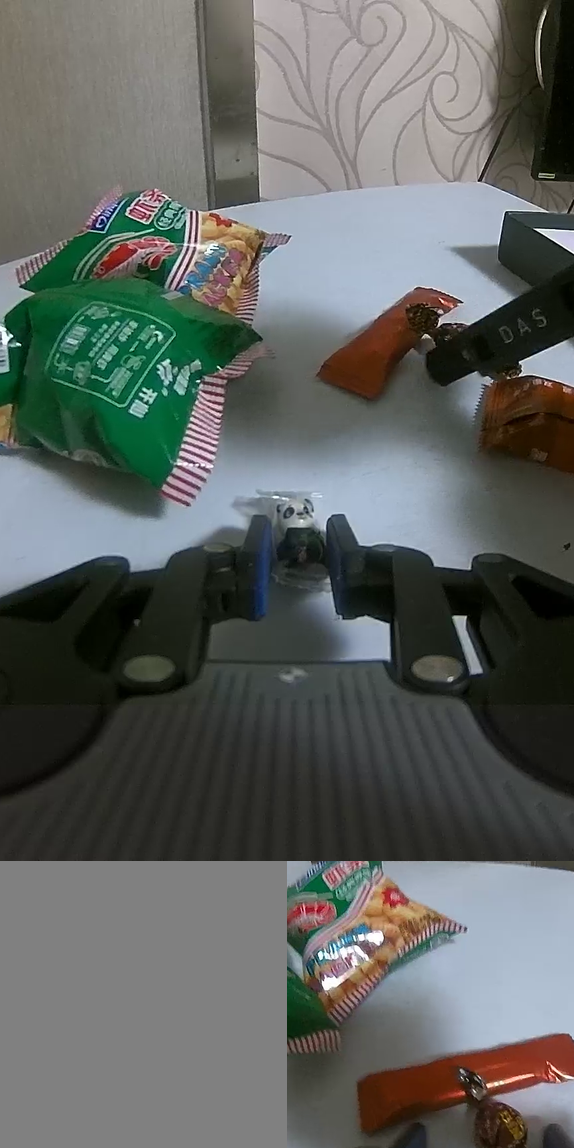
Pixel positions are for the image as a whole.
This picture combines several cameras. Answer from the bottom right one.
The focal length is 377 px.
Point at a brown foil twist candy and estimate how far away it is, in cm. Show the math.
Location: (502, 1132)
Edge pixels: (474, 1142), (527, 1130)
Size in pixels = √((527 - 474)² + (1142 - 1130)²) = 54 px
Physical size ≈ 2.4 cm
Depth = focal length · physical size / size in pixels = 377 · 2.4 / 54 = 16.8 cm
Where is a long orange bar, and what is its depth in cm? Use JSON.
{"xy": [419, 1090], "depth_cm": 18.0}
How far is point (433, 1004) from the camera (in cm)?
23.0
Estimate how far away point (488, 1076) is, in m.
0.185
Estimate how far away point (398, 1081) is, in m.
0.185
